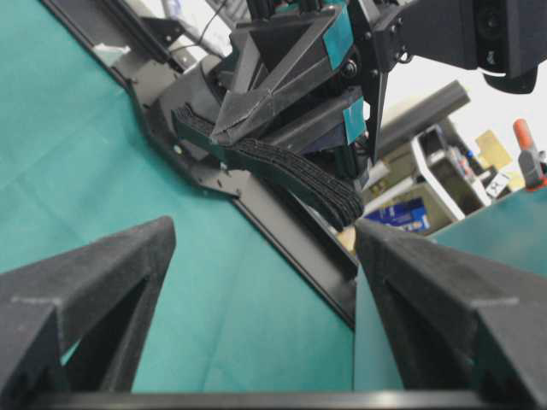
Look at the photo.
Is pixel (434, 381) less than 3in out from the lens?
(A) Yes
(B) No
(B) No
Depth check: which is nearer the camera, the black frame rail seen at (282, 235) or the strip seen at (291, 175)?
(A) the black frame rail
(B) the strip
(B) the strip
How far is pixel (250, 327) from where the picture was taken?
(A) 6.2in
(B) 49.7in
(C) 12.4in
(D) 24.8in
(D) 24.8in
Would pixel (424, 138) be more than 150in from the camera in this shot?
(A) No
(B) Yes
(A) No
I'm trying to tell which is farther from the camera, pixel (347, 67) or pixel (284, 301).
(A) pixel (347, 67)
(B) pixel (284, 301)
(B) pixel (284, 301)
